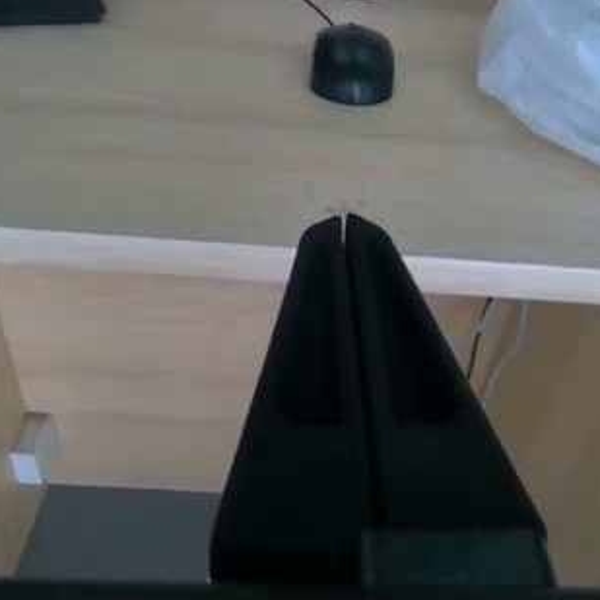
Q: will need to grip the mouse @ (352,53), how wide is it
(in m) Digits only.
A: 0.054
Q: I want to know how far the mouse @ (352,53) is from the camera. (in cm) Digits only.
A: 39.8
